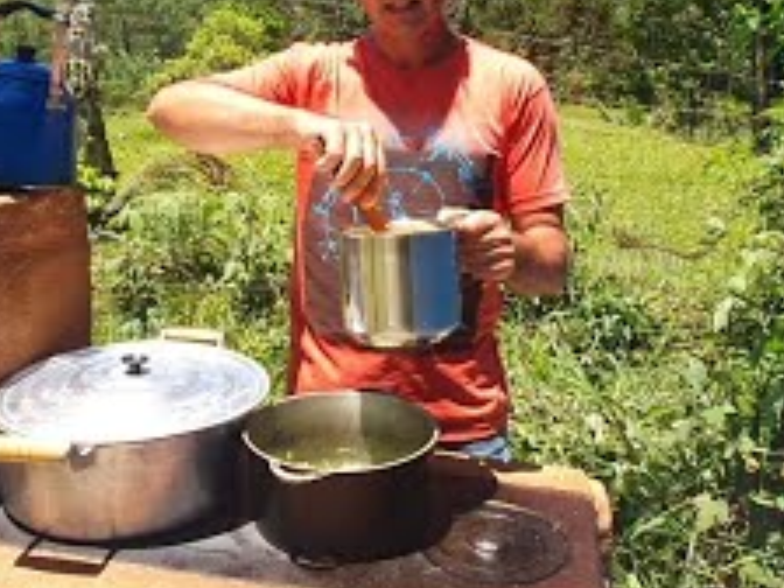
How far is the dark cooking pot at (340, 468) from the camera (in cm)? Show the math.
Opposite edges: (249, 477), (437, 477)
Physical size ≈ 25.3 cm
Size in pixels = 437 − 249 = 188 px
Focal length ≈ 1160 px
Depth = focal length × physical size / size in pixels = 1160 × 25.3 / 188 = 156.1 cm
